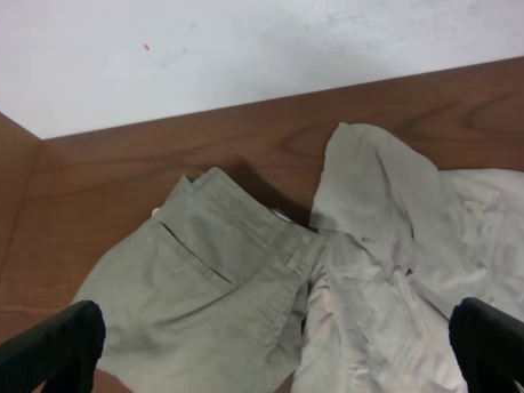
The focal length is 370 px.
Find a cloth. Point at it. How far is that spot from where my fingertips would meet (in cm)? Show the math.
Where the fingertips would meet: pixel (273, 318), depth ~ 9.5 cm
Cloth: pixel (198, 289), depth ~ 42.5 cm
Forward = object depth - fingertip depth = 42.5 - 9.5 = 33.0 cm
Right of the fingertips ~ -9.0 cm
Down from the fingertips ~ 8.3 cm
Distance = sqrt(forward**2 + right**2 + down**2) = sqrt(33.0**2 + (-9.0)**2 + 8.3**2) = 35.2 cm
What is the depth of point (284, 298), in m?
0.415
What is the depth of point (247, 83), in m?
0.640
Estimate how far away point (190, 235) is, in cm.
46.8
